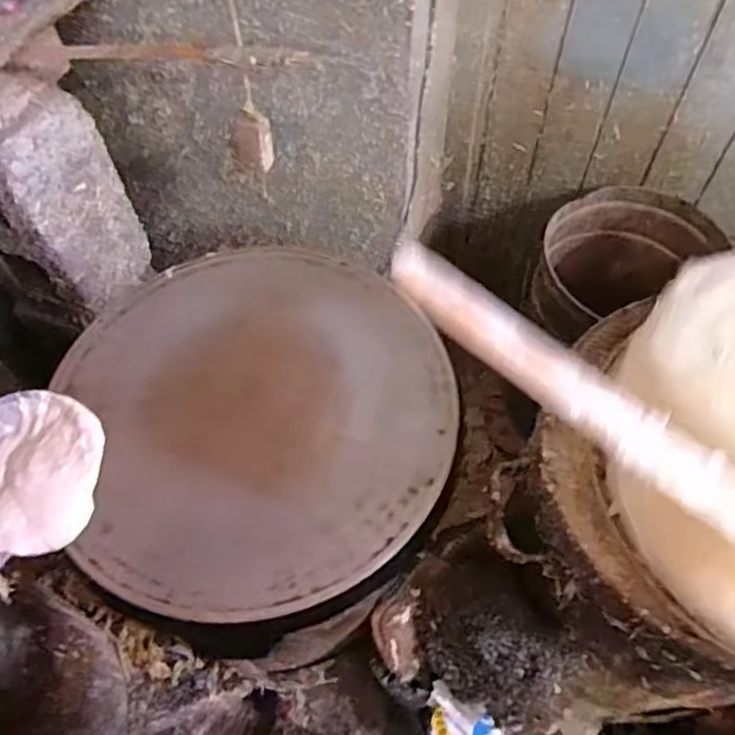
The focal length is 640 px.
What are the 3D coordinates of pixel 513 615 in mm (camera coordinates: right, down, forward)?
(159, 270, 699)

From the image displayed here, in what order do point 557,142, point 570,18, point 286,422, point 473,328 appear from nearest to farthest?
point 473,328 → point 286,422 → point 570,18 → point 557,142

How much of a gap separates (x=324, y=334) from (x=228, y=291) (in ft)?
0.392

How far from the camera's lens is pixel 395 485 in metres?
0.554

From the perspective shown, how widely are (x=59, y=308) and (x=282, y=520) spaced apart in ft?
2.506

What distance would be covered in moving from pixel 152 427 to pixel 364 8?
0.548 meters

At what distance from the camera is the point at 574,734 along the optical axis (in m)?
0.880

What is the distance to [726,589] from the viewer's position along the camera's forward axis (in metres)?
0.491

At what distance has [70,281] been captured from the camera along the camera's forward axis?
101.4 cm

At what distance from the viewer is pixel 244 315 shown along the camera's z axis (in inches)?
25.62

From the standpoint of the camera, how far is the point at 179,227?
1.312 meters

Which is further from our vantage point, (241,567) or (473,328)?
(241,567)

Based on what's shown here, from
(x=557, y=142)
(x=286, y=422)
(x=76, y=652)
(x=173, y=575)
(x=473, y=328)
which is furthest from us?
(x=557, y=142)

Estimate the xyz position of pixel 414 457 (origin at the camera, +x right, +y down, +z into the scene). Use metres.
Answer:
(0.041, 0.080, 0.569)

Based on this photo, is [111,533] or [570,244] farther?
[570,244]

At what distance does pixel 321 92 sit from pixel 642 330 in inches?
22.73

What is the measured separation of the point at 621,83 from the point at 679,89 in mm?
78

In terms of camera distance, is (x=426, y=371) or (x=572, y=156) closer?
(x=426, y=371)

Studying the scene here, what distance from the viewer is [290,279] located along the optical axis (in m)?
0.664

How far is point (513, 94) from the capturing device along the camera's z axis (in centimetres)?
101.0

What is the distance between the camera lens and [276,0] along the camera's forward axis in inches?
31.37

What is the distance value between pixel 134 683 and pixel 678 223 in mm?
1106

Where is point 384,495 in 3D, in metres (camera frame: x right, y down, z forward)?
(0.014, 0.110, 0.549)
